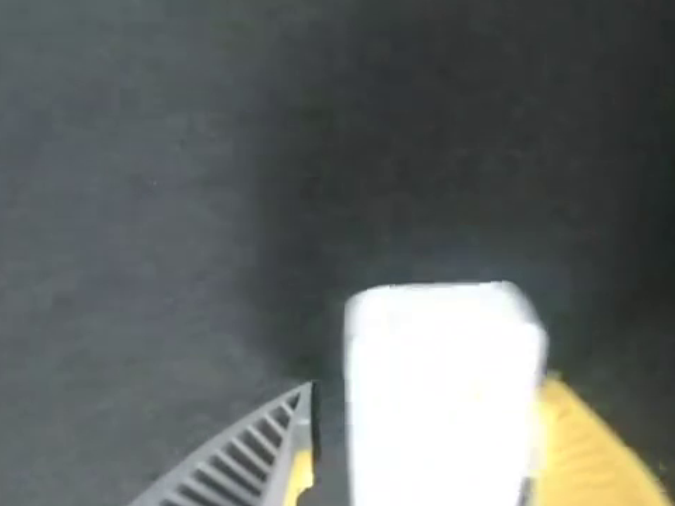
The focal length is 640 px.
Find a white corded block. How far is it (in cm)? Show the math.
Pixel: (443, 357)
Endpoints: (347, 427), (533, 423)
Size in pixels = √((533 - 347)² + (427 - 423)²) = 186 px
Physical size ≈ 3.3 cm
Depth = focal length × physical size / size in pixels = 640 × 3.3 / 186 = 11.4 cm
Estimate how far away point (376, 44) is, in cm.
9.6
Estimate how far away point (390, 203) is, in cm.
10.6
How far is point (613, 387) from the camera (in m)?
0.12
